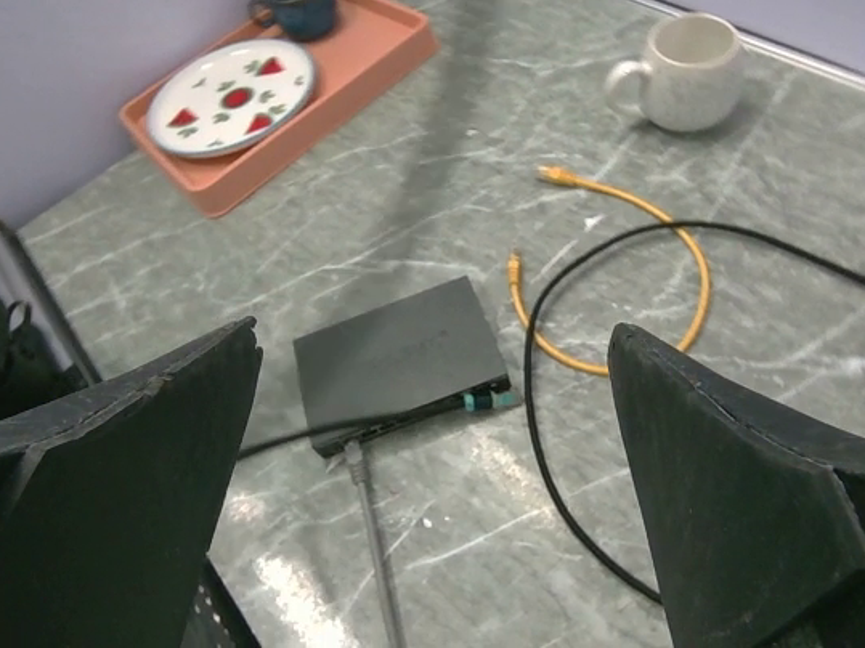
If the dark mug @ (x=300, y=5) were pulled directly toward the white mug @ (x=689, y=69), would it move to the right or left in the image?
right
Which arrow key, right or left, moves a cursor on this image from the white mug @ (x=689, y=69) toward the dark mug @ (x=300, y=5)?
left
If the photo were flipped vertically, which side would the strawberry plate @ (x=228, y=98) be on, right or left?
left
